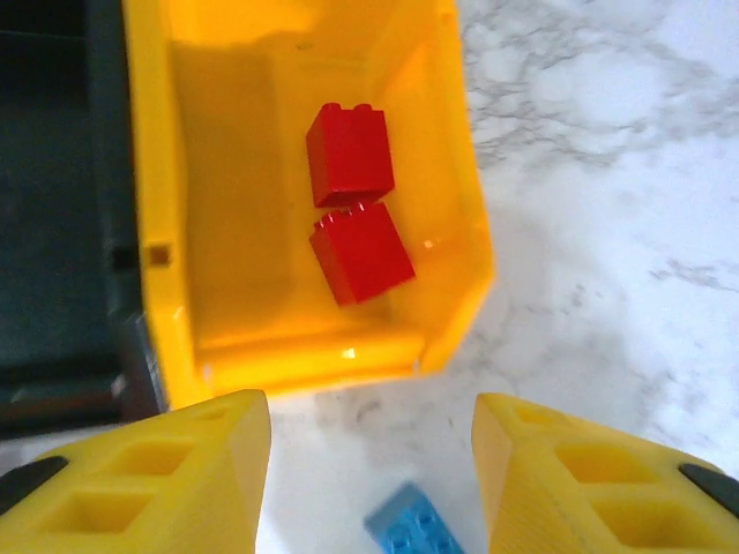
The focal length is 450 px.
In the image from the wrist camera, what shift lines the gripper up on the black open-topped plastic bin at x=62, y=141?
Left 13.7 centimeters, up 2.7 centimeters.
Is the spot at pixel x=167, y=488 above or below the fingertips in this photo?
Below.
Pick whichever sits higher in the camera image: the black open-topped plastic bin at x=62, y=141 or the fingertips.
The black open-topped plastic bin at x=62, y=141.
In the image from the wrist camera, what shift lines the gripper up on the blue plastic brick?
Right 1.6 centimeters, down 13.3 centimeters.
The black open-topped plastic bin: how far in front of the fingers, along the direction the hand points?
12.9 centimeters.
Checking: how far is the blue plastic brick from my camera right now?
21.0 centimeters.
